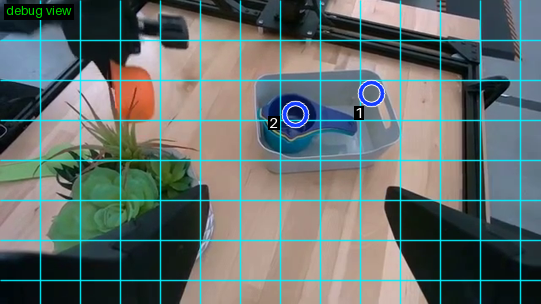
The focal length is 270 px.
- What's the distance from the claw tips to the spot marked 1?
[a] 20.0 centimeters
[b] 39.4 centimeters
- [b]
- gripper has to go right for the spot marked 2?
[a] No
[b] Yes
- [b]
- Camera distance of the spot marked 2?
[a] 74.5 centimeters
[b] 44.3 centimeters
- [b]
